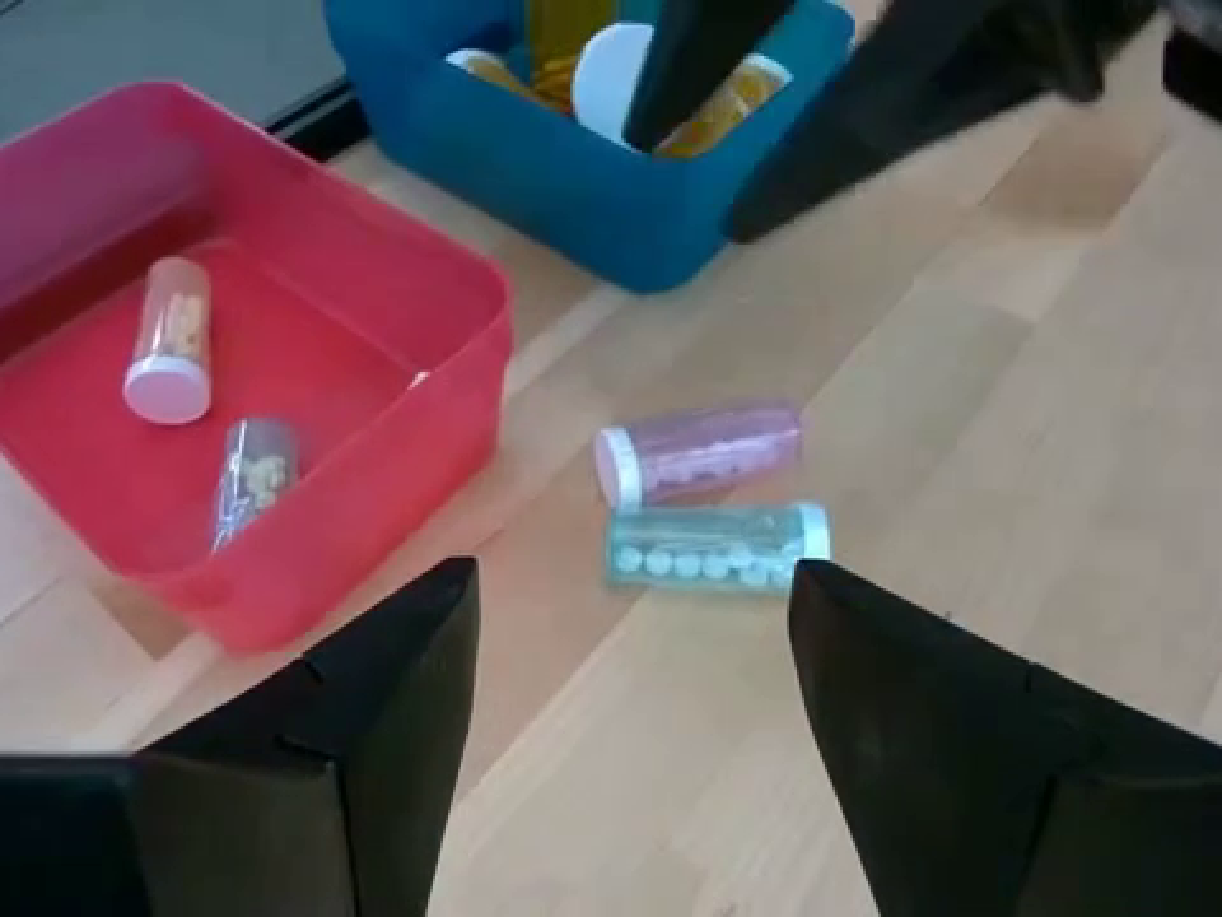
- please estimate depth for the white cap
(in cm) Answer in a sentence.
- It's roughly 27.7 cm from the lens.
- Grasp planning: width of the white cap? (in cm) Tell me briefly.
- 2.8 cm
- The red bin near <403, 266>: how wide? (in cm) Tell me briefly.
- About 18.5 cm.
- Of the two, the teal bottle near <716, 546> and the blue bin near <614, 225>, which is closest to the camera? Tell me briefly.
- Looks like the teal bottle.
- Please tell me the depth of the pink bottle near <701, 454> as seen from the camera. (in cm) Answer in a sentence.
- The depth is 25.7 cm.
